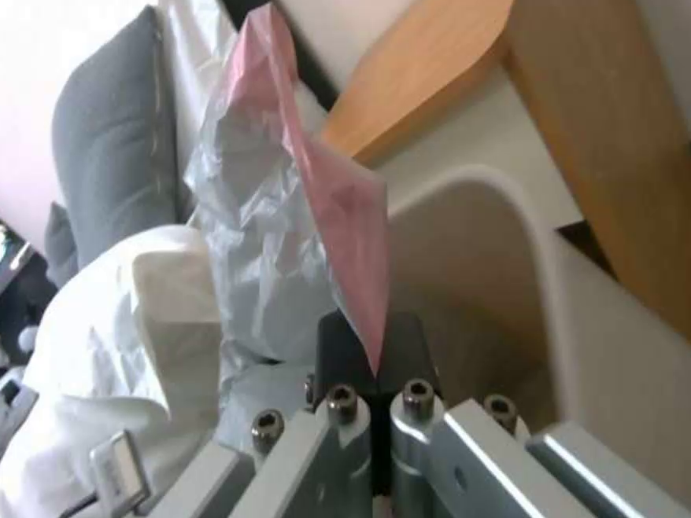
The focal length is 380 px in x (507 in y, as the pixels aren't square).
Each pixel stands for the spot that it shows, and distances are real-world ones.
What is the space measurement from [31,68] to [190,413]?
132.8cm

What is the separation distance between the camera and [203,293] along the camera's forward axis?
0.459 m

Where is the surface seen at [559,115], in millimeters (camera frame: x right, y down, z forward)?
(181, -91, 329)

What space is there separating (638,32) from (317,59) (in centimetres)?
54.6

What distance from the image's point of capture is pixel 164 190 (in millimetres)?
684

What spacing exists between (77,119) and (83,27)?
472 mm

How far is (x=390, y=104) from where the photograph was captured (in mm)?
413

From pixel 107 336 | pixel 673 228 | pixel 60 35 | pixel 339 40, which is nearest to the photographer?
pixel 107 336

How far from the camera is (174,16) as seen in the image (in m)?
0.694

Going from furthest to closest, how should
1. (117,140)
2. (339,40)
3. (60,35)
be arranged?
(60,35) → (339,40) → (117,140)

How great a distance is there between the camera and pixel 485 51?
0.964ft

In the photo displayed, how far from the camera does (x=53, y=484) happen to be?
0.425 meters

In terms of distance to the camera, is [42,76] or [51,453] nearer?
[51,453]

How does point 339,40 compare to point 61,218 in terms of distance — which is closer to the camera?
point 339,40

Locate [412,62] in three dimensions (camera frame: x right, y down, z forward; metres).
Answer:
(0.076, -0.167, 0.436)

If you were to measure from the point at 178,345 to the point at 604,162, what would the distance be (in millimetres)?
478

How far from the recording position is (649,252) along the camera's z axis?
0.422 metres

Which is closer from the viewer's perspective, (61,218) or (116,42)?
(116,42)

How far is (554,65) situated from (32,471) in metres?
0.639

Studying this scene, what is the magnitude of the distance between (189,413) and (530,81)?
474 millimetres

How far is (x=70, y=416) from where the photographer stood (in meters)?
0.450

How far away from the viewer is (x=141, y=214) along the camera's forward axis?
0.641 m

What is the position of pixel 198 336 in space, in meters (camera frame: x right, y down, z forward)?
(-0.179, 0.070, 0.460)
